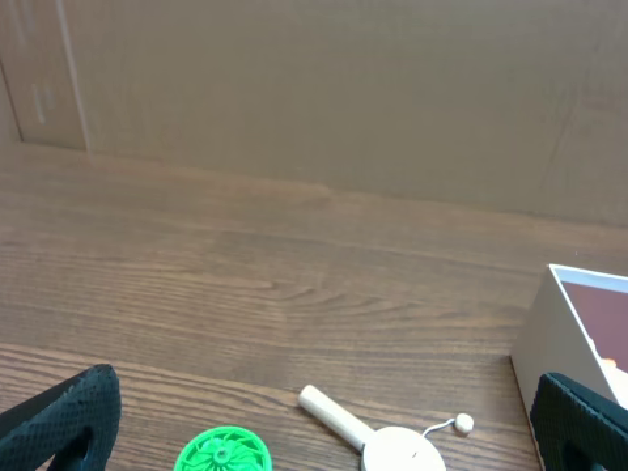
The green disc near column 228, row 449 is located 0.170 meters from the end effector's fingertips.
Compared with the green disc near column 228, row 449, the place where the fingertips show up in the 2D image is higher.
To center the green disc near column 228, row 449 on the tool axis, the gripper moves 0.055 meters to the left and 0.136 meters down.
